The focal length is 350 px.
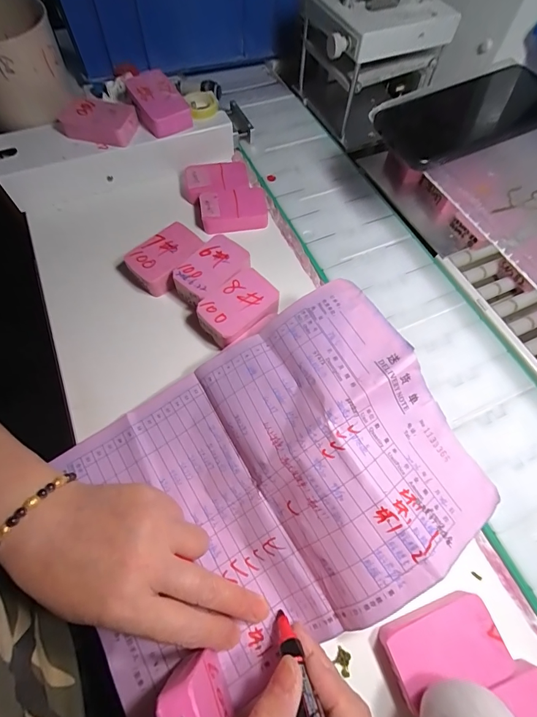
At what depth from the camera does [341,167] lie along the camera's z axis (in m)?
0.430

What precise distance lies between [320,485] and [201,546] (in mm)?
90

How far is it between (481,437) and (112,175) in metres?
0.461

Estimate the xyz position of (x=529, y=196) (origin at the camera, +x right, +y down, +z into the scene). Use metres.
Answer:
(0.210, -0.130, 0.279)

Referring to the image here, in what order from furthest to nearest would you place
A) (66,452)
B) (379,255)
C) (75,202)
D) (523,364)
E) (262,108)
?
(262,108)
(75,202)
(379,255)
(523,364)
(66,452)

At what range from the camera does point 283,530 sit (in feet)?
0.802

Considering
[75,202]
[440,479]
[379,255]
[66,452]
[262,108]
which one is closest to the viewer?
[440,479]

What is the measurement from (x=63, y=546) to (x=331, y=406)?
0.583 feet

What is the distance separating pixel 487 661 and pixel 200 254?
1.217 ft

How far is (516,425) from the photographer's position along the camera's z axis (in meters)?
0.291

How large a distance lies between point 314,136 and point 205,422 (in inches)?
15.70

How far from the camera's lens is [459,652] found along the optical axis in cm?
21.8

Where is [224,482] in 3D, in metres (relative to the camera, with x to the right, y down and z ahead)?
(-0.033, 0.095, 0.265)

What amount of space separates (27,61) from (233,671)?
556 millimetres

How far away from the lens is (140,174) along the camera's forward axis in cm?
41.1

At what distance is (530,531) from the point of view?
0.842 feet

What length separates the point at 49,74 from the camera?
372 millimetres

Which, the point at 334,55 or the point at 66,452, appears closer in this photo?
the point at 66,452

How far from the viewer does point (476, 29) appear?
0.392m

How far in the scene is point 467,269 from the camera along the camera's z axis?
375 millimetres

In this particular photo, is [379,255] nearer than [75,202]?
Yes

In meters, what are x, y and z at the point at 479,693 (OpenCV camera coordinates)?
(0.110, 0.174, 0.181)

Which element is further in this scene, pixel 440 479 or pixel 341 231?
pixel 341 231
